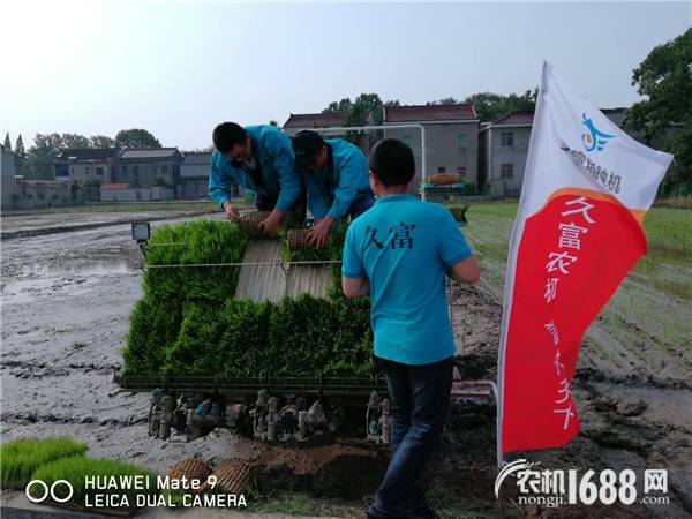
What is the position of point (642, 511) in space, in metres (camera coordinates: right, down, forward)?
(1.76, 1.50, 3.32)

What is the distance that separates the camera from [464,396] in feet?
13.9

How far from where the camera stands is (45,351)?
783cm

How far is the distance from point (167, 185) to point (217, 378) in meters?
72.1

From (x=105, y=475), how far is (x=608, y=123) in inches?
133

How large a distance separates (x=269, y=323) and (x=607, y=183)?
227 centimetres

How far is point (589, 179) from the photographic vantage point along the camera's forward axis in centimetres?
275

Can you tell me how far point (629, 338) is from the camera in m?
6.92

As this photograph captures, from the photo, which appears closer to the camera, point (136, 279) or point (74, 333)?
point (74, 333)

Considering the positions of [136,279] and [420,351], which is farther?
[136,279]

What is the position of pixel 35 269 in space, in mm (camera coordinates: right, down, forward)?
(-8840, 279, 15906)

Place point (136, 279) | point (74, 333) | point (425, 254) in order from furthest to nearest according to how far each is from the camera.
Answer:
1. point (136, 279)
2. point (74, 333)
3. point (425, 254)

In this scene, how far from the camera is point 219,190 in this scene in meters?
4.55

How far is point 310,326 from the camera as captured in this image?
3797 millimetres

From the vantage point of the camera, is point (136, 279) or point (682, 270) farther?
point (136, 279)

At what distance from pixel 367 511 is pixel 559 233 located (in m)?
1.79

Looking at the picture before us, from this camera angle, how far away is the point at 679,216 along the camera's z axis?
22.5 m

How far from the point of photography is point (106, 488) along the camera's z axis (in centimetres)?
314

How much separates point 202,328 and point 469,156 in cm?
4443

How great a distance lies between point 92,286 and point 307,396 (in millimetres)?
10594

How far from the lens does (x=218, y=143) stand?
3855 millimetres

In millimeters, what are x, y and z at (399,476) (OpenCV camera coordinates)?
(259, 1050, 2701)

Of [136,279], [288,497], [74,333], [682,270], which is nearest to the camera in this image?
[288,497]
